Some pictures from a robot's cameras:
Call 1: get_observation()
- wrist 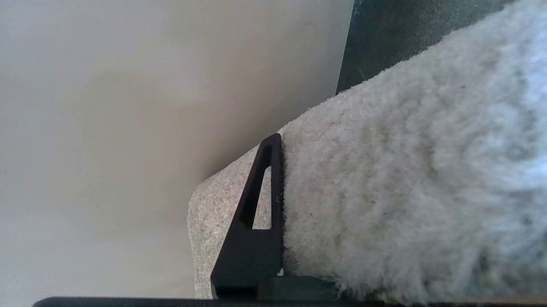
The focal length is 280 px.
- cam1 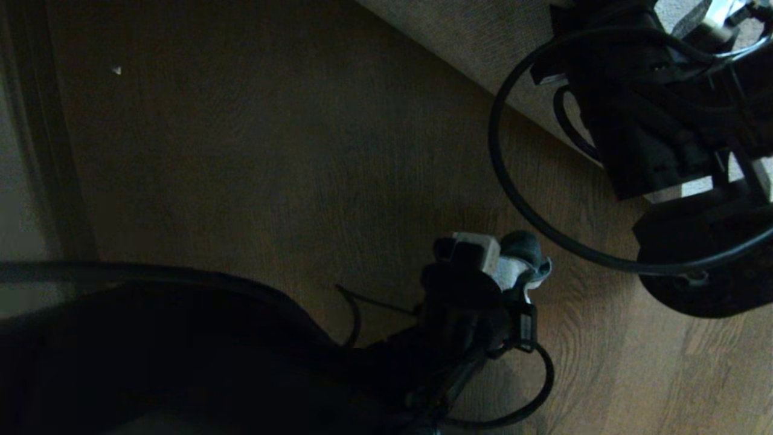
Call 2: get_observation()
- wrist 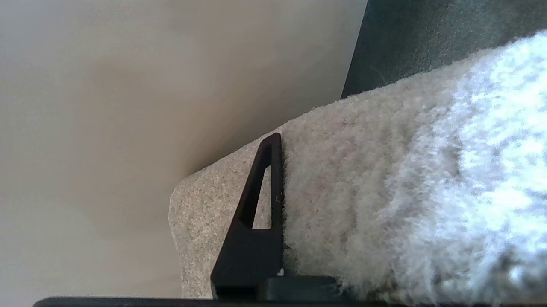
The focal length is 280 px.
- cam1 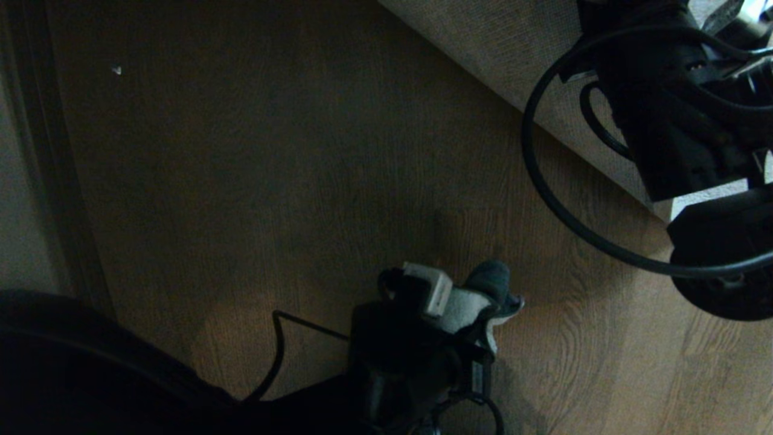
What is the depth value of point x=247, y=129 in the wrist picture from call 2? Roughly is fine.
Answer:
20 cm from the camera.
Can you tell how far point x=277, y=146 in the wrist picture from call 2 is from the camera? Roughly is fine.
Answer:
11 cm, roughly.
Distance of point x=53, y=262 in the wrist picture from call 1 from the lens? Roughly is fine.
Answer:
The camera is 20 cm from point x=53, y=262 in the wrist picture from call 1.
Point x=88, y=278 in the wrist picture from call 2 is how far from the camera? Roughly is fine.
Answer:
Roughly 23 cm.
